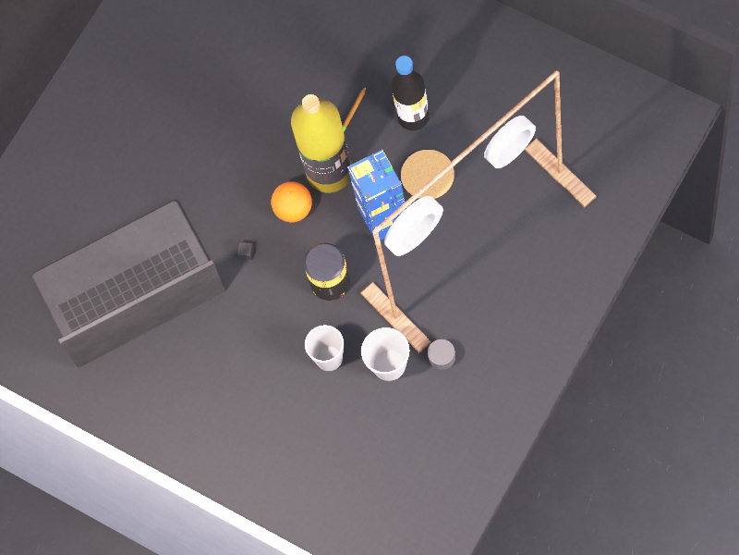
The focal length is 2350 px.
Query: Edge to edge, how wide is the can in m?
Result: 0.07m
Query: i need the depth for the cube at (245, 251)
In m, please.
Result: 4.32m
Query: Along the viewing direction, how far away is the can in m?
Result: 4.20m
